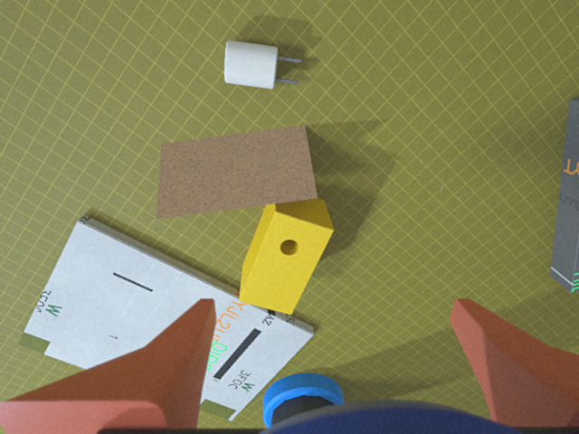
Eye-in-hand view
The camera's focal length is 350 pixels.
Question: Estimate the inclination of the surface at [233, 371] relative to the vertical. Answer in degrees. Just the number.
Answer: 90

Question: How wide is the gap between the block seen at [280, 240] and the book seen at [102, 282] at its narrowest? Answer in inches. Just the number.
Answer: 1

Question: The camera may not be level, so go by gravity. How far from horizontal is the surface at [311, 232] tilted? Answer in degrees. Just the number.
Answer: 0

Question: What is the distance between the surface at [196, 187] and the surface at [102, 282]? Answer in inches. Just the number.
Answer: 5

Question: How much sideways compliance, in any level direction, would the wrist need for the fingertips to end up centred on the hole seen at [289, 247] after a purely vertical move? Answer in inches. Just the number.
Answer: 2

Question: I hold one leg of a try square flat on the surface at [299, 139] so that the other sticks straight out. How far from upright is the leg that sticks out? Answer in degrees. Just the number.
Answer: 54

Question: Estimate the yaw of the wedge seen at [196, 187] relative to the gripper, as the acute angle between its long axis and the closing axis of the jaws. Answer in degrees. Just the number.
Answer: 7

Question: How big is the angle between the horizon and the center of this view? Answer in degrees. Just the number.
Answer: 62

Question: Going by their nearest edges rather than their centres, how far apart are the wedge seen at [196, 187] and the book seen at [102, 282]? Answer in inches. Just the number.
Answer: 2

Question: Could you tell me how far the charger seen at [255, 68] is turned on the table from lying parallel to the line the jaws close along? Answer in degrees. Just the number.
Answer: 7

